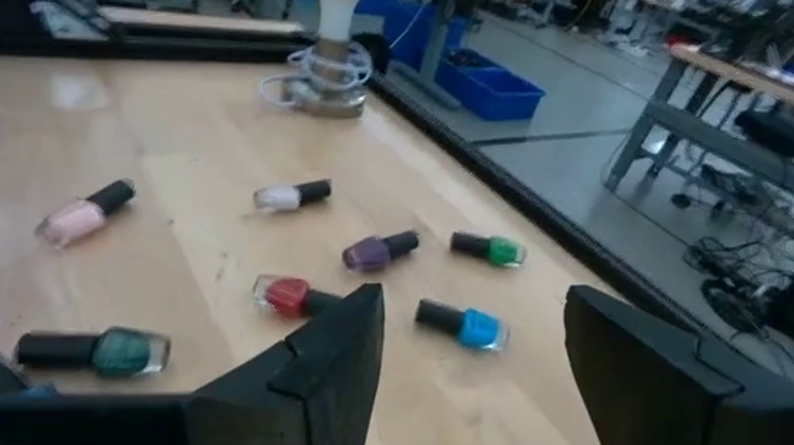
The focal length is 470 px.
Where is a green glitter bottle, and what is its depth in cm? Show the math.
Position in the image: (496, 249)
Edge pixels: (452, 239), (524, 257)
Span in the image = sqrt((524 - 452)**2 + (257 - 239)**2) = 74 px
Actual span ~ 6.1 cm
Distance from the camera = focal length * actual span / span in the image = 470 * 6.1 / 74 = 38.7 cm
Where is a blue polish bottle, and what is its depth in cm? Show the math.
Position in the image: (476, 328)
Edge pixels: (416, 312), (507, 338)
Span in the image = sqrt((507 - 416)**2 + (338 - 312)**2) = 95 px
Actual span ~ 6.2 cm
Distance from the camera = focal length * actual span / span in the image = 470 * 6.2 / 95 = 30.7 cm
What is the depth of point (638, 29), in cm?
528.1
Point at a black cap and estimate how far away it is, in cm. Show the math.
Position in the image: (116, 194)
Edge pixels: (99, 205), (132, 185)
Span in the image = sqrt((132 - 99)**2 + (205 - 185)**2) = 39 px
Actual span ~ 2.5 cm
Distance from the camera = focal length * actual span / span in the image = 470 * 2.5 / 39 = 30.1 cm
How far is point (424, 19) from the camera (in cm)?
308.3
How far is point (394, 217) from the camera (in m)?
0.403
